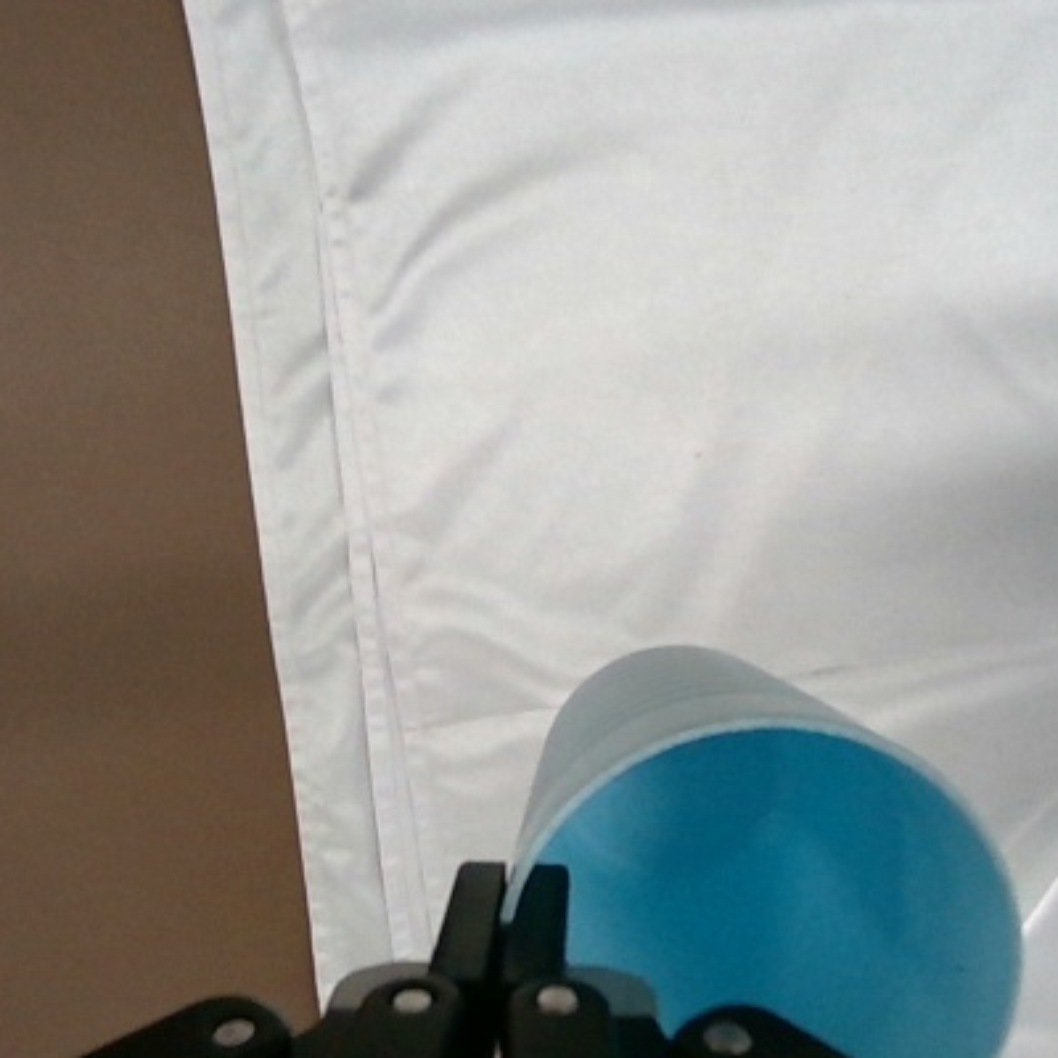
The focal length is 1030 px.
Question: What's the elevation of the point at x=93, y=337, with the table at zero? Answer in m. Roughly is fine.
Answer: 0.00 meters

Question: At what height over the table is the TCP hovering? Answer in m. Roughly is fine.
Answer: 0.35 meters

